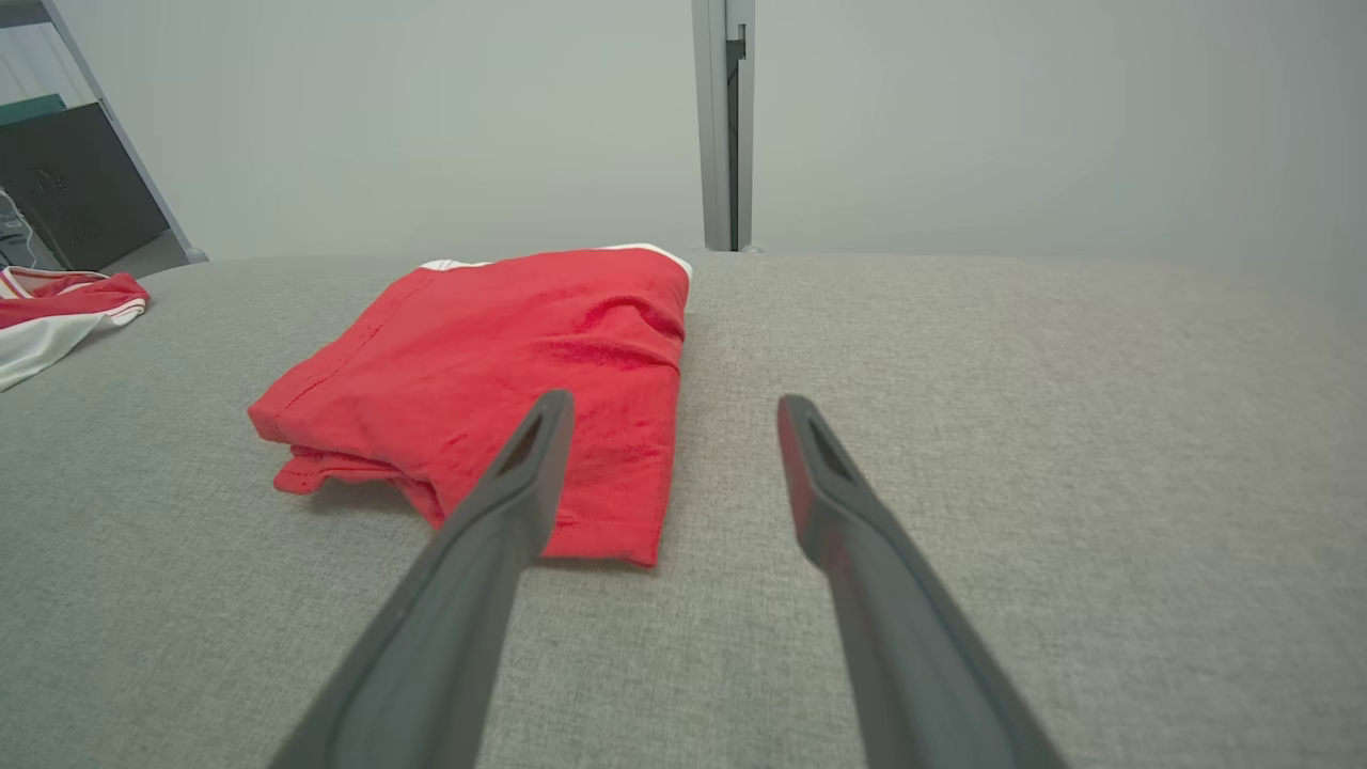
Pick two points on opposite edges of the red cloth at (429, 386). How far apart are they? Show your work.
True size: about 16.8 cm
Edges: (287, 373), (674, 409)
Apparent size = sqrt((674 - 287)^2 + (409 - 373)^2) = 389 px
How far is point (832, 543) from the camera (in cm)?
7.8
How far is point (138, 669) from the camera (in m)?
0.169
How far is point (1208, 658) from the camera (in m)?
0.143
